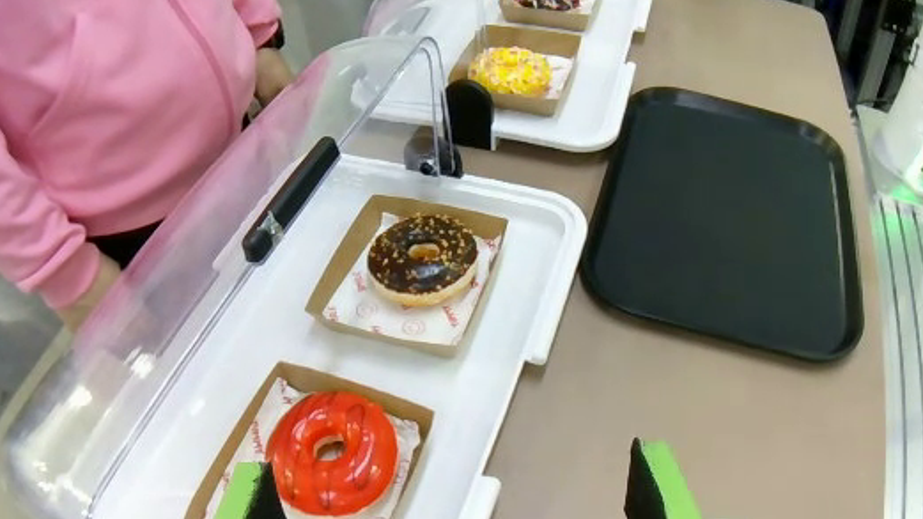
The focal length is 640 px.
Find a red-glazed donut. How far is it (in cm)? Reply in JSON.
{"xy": [346, 484], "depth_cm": 40.3}
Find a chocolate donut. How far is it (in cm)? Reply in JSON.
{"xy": [426, 255], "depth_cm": 53.5}
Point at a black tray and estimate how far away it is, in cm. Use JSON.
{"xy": [720, 229], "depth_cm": 56.3}
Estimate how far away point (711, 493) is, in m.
0.408
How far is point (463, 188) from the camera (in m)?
0.595
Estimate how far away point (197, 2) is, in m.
0.556
